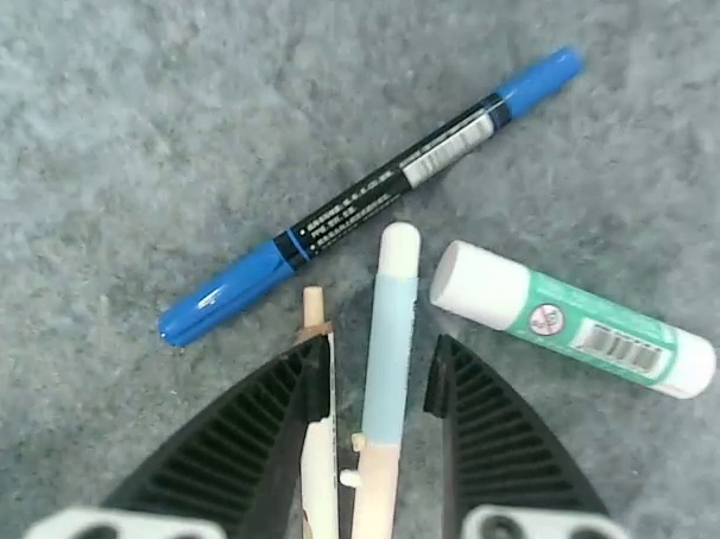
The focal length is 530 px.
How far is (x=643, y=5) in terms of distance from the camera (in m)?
0.158

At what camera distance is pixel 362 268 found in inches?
6.26

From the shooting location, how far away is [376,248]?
159 millimetres

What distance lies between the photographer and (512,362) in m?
0.164

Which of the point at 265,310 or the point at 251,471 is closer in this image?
the point at 251,471

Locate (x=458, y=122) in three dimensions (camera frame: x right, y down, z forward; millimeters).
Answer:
(28, -41, 150)

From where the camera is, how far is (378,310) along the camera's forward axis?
0.152 m

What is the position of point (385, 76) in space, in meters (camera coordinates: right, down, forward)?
(0.007, -0.056, 0.155)

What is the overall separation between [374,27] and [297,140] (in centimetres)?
3.9

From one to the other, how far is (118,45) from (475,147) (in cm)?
10.5

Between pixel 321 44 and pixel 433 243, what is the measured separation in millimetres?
66

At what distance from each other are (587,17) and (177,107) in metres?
0.122

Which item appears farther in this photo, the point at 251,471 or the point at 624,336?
the point at 624,336

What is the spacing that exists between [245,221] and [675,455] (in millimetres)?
153

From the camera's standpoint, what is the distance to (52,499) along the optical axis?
162 mm

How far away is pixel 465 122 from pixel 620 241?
0.061 meters

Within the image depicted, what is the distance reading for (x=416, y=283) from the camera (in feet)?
0.499

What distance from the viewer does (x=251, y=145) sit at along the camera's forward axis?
0.508 ft

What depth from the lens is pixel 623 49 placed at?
158 mm

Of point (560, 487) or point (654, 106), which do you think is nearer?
point (560, 487)

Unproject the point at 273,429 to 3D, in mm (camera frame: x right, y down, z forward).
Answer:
(-16, 30, 103)
